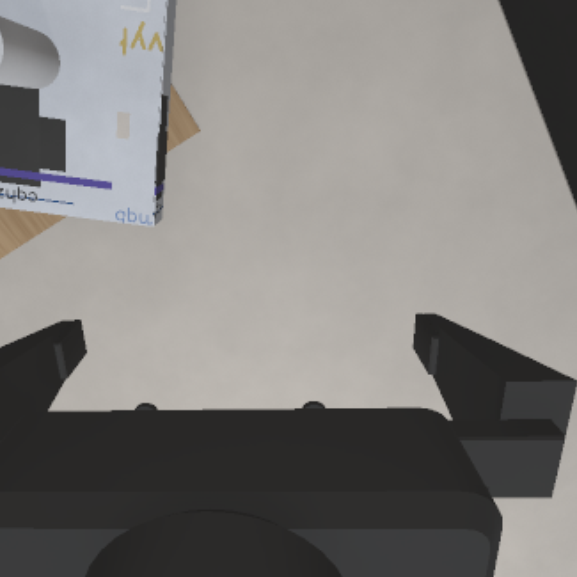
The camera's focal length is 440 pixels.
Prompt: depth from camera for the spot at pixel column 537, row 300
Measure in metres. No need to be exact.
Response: 0.36

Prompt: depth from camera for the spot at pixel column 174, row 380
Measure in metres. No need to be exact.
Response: 0.37

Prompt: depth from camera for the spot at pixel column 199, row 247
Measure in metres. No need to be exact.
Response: 0.33

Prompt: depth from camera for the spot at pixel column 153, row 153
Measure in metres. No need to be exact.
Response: 0.27

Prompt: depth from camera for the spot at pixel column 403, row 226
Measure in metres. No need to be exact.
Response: 0.33

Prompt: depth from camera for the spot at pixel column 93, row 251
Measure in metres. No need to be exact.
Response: 0.32

